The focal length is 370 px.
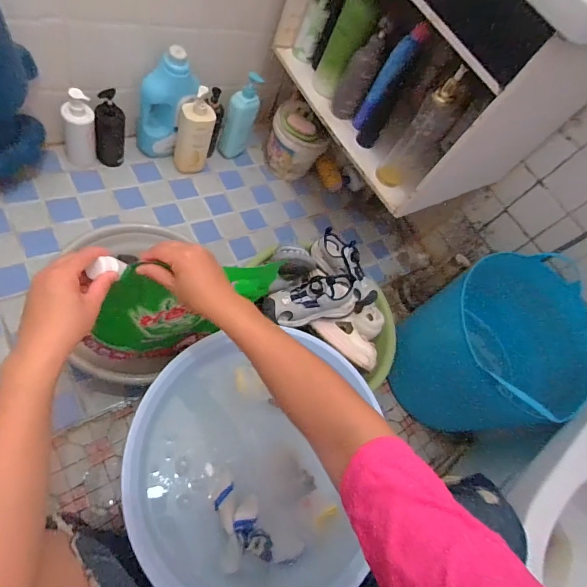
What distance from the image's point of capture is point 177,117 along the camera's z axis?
979 millimetres

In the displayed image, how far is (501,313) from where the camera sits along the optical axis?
1083 mm

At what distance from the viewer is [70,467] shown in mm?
708

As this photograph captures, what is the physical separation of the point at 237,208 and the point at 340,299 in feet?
1.803

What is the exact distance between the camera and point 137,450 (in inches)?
19.04

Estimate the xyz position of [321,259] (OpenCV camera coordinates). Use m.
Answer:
(0.066, -0.080, 0.886)

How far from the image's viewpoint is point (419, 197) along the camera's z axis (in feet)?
2.512

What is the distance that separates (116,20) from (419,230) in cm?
104.1

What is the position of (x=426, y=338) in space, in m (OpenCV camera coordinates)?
(0.429, 0.146, 1.206)

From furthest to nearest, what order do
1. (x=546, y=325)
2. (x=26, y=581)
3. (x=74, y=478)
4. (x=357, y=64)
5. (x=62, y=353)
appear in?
(x=546, y=325) > (x=357, y=64) > (x=74, y=478) > (x=62, y=353) > (x=26, y=581)

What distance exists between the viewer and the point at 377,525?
27.9 cm

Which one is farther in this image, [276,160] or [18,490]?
[276,160]

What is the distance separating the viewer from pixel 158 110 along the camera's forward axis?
3.131 feet

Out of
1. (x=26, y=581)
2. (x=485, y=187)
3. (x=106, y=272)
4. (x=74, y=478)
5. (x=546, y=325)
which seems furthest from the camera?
(x=485, y=187)

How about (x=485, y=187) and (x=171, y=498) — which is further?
(x=485, y=187)

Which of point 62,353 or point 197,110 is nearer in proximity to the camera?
point 62,353

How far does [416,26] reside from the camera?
730mm

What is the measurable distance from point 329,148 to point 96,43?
0.663 metres

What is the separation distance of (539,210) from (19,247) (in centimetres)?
129.3

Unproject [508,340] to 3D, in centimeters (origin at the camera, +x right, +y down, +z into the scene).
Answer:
(62.2, 13.5, 108.1)

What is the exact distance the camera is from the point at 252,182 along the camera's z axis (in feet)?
3.959

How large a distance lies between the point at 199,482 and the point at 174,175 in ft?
2.810

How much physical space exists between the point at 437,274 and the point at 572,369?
425mm
